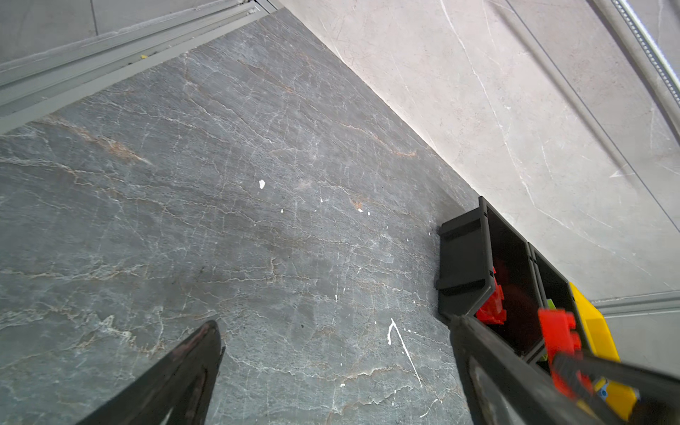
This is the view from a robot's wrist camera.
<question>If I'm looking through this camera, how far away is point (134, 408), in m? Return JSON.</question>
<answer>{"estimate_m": 0.065}</answer>
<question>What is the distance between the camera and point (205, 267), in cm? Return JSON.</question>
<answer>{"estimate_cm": 19.1}</answer>
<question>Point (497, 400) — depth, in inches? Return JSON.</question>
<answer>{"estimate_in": 2.4}</answer>
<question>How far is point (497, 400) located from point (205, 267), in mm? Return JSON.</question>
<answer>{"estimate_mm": 197}</answer>
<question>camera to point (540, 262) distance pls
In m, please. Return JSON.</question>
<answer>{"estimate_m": 0.396}</answer>
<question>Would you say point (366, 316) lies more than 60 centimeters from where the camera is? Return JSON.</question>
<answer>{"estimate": false}</answer>
